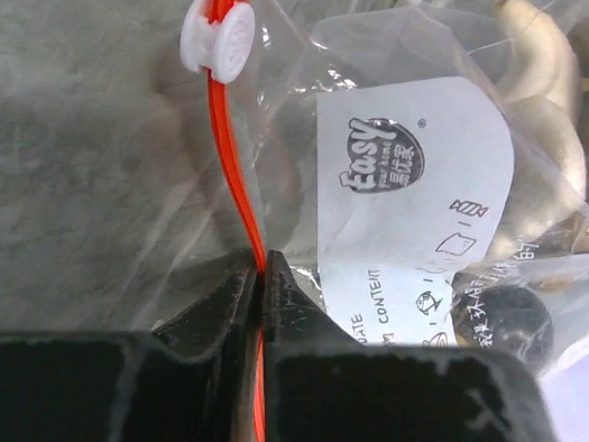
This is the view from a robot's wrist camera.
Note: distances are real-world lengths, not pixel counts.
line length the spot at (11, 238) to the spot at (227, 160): 2.1 in
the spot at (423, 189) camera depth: 4.9 in
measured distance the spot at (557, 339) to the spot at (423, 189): 5.5 in
